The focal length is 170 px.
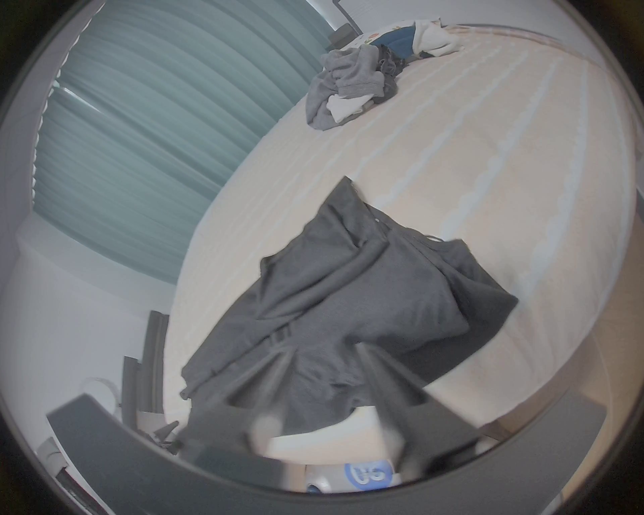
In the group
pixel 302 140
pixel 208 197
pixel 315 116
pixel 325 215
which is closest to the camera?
pixel 325 215

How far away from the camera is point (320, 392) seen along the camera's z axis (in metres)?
0.12

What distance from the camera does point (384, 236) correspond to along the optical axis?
0.495ft

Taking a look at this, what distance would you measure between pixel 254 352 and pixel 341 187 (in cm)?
24.3

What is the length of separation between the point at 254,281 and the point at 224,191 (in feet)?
3.32

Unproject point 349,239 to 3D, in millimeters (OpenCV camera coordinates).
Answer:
(25, -16, 155)

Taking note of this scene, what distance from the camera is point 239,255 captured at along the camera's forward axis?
0.37m

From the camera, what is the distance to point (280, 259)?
8.95 inches

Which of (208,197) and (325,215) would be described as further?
(208,197)

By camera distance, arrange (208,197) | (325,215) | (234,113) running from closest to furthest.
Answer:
(325,215)
(234,113)
(208,197)

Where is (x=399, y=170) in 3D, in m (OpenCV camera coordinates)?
(0.092, -0.104, 0.182)

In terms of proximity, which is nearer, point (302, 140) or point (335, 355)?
point (335, 355)

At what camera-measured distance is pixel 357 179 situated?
0.22 m

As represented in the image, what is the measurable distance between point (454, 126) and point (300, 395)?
0.35m

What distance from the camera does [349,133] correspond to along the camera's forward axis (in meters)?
0.29

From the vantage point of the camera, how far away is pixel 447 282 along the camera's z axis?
93 mm

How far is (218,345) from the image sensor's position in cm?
27.0

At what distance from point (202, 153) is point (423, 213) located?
171.7cm

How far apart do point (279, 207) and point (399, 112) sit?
0.28 m

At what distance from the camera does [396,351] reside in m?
0.10

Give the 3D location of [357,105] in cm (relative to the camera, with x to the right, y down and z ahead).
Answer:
(7.1, -30.5, 27.3)

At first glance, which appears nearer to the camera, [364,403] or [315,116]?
[364,403]

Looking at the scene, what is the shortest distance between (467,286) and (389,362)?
7.2cm
